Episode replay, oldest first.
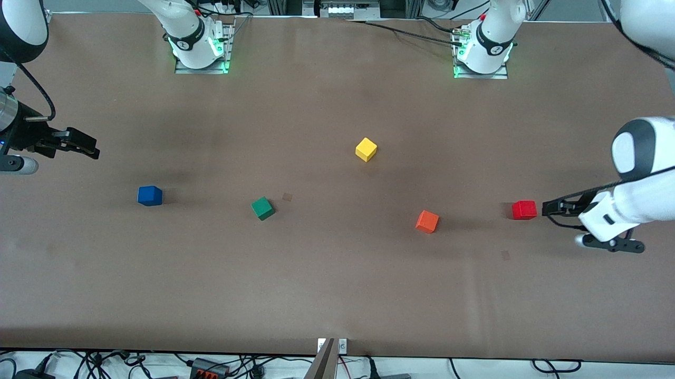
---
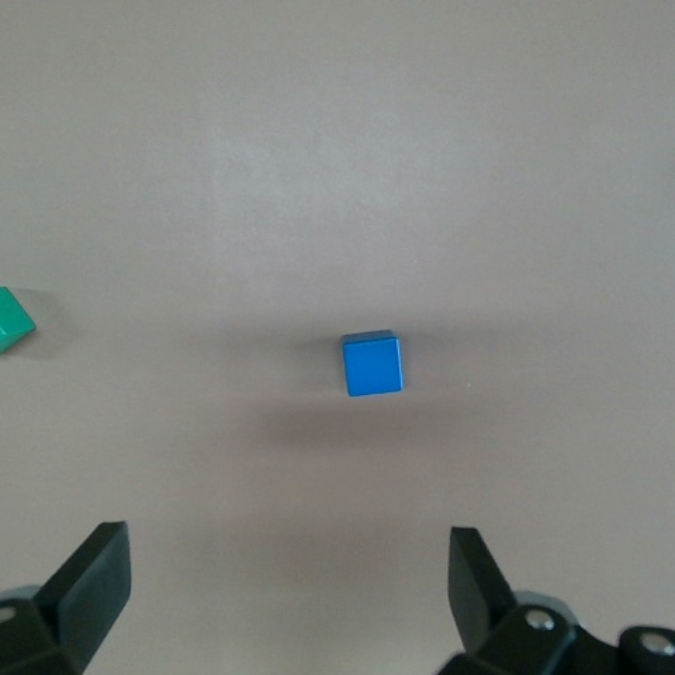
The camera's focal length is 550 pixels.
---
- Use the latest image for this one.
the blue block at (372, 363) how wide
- 5.1 cm
